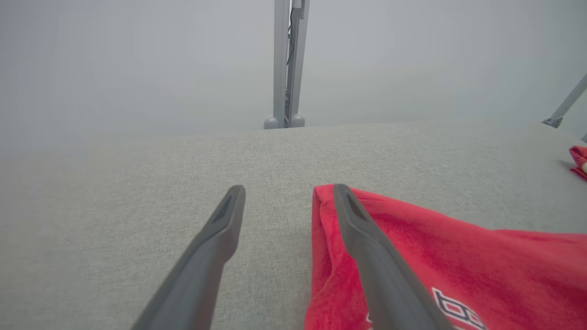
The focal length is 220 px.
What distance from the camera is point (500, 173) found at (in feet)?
0.885

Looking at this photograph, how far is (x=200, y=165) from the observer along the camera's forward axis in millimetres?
252

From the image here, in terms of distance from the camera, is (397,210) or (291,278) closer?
(397,210)

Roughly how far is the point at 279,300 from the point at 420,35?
665 millimetres

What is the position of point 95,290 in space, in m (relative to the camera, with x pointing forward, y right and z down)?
(0.144, -0.133, 0.077)

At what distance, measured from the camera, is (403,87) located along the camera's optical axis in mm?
625

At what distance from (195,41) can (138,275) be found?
0.469 metres

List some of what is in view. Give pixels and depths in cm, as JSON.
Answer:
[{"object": "garment", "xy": [458, 271], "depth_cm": 11.3}]

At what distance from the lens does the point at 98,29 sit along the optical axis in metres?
0.402

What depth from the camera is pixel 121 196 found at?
0.209 m

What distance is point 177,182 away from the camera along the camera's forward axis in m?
0.228

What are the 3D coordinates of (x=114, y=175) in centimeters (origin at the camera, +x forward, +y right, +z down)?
(23.4, -19.1, -0.1)

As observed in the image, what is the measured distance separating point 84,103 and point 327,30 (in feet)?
1.879

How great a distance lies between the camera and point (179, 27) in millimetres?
431

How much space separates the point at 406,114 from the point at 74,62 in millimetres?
839

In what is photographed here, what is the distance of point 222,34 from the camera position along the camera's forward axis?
1.492 feet

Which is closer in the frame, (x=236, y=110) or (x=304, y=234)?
(x=304, y=234)

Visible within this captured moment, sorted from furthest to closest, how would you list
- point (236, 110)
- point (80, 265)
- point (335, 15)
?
1. point (236, 110)
2. point (335, 15)
3. point (80, 265)
